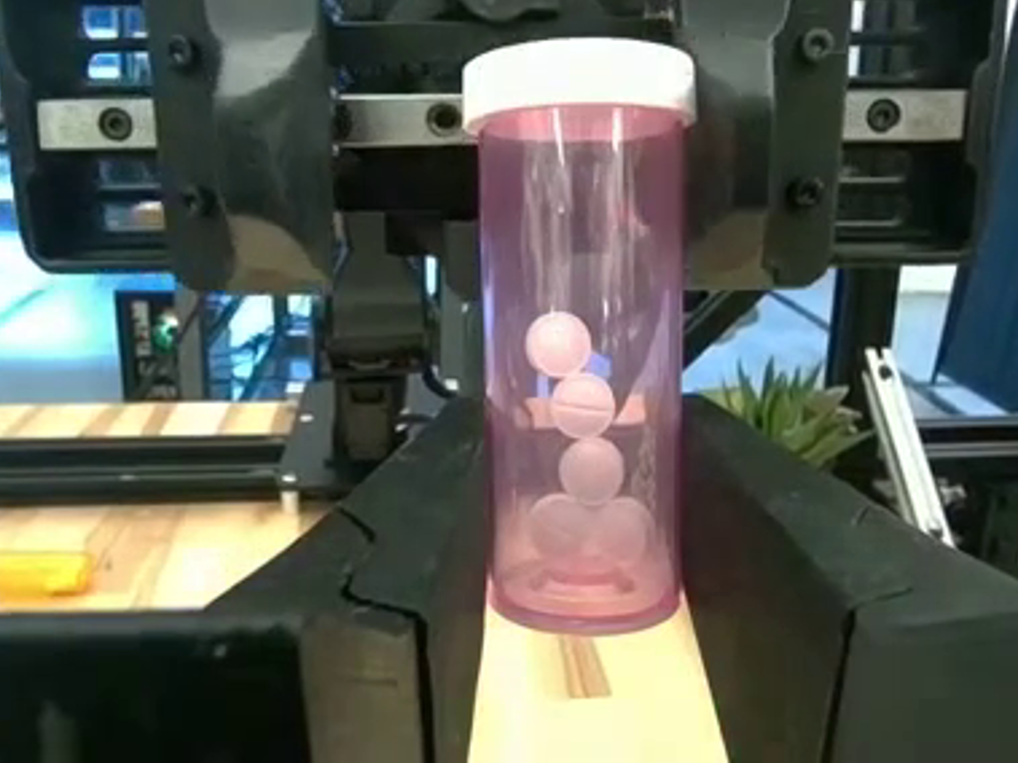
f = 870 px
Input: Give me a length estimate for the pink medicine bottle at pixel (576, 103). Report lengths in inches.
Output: 2.6 inches.
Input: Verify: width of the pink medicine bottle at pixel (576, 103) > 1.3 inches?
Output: No.
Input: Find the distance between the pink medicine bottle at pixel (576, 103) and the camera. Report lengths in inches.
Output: 3.8 inches.
